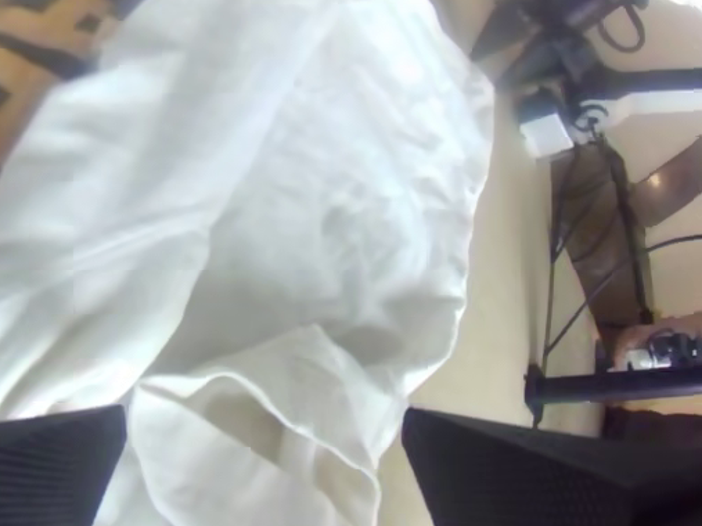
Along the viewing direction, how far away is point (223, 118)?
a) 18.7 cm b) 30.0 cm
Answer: a
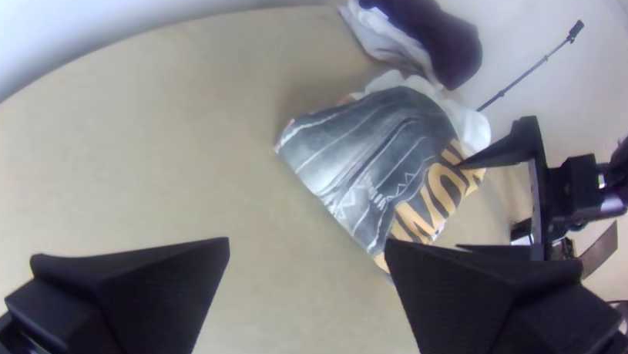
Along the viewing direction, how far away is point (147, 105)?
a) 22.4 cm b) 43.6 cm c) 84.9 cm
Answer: a
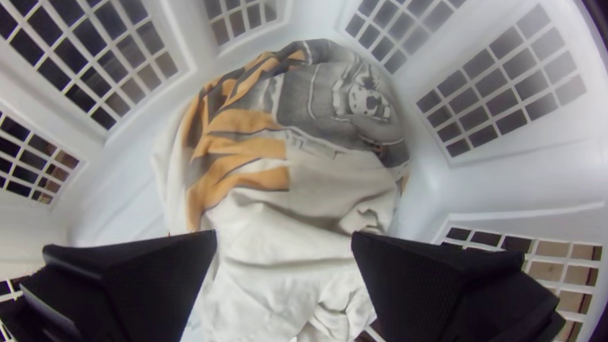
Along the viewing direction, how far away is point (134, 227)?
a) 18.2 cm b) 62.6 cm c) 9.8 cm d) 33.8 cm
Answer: a
